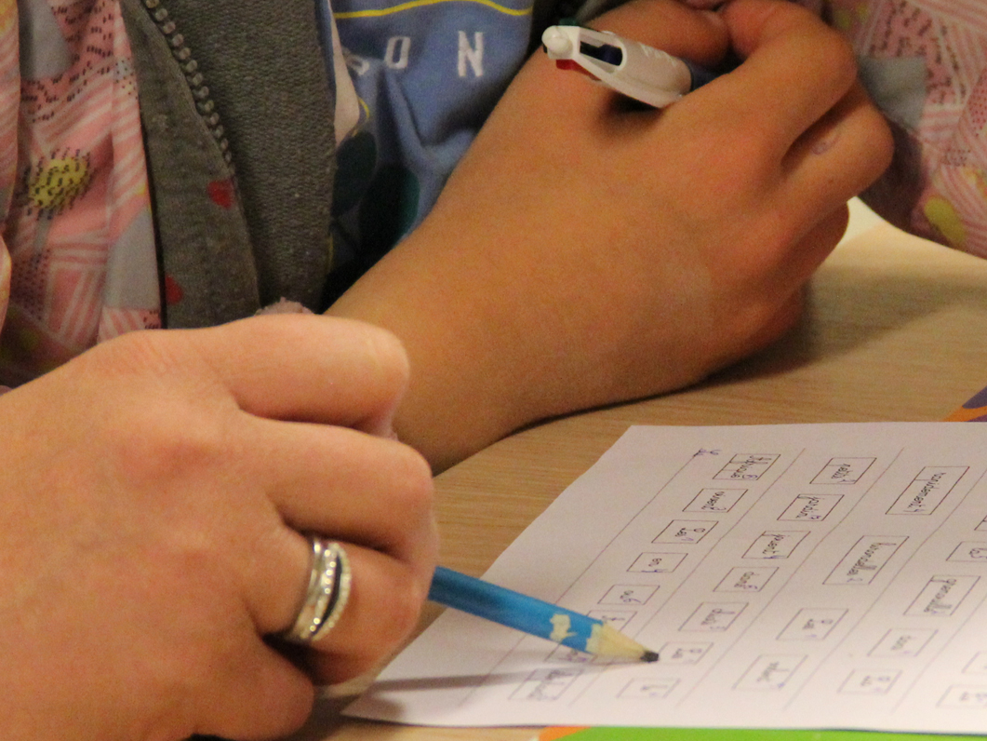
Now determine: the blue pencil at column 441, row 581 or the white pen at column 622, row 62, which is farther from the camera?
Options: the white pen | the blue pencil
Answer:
the white pen
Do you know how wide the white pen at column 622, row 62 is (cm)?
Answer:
1.2 centimeters.
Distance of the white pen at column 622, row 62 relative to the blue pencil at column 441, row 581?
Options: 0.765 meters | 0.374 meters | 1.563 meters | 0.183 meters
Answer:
0.183 meters
